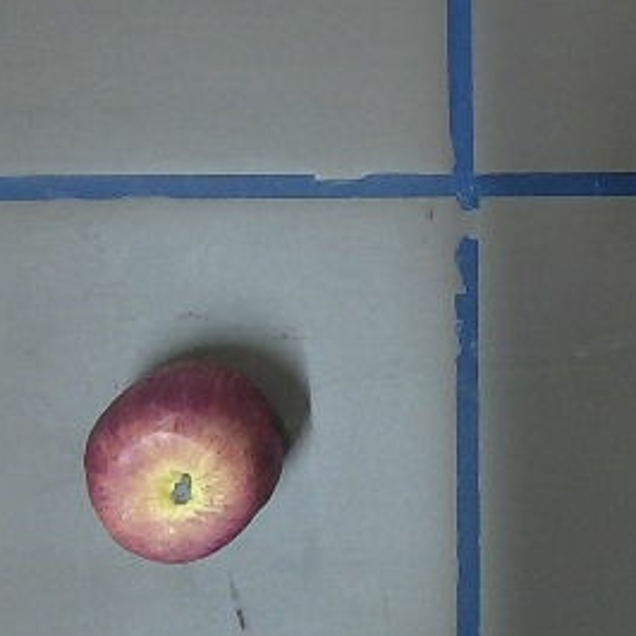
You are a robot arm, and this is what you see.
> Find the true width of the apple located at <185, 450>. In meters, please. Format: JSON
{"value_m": 0.078}
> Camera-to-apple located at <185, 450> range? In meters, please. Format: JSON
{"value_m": 0.421}
